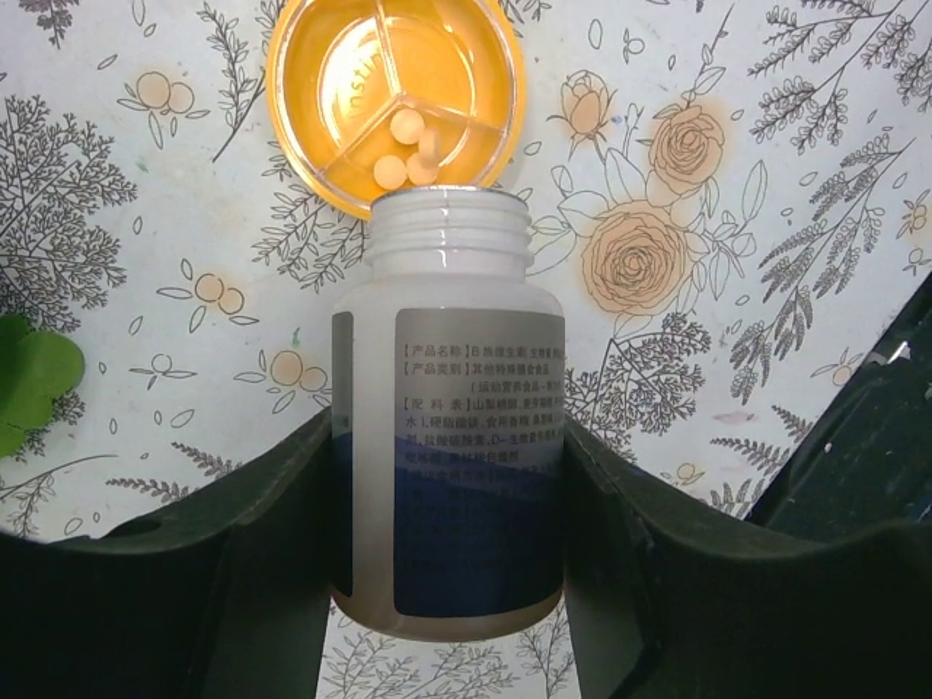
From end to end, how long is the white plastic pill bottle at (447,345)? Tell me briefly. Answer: Around 8.3 centimetres long.
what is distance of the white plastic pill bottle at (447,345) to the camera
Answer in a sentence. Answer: The white plastic pill bottle at (447,345) sits about 10.2 centimetres away.
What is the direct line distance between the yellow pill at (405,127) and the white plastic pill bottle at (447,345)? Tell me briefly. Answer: Estimated: 10.0 centimetres.
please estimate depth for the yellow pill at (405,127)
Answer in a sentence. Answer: The depth is 17.4 centimetres.
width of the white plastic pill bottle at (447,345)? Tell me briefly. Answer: 4.6 centimetres or so.
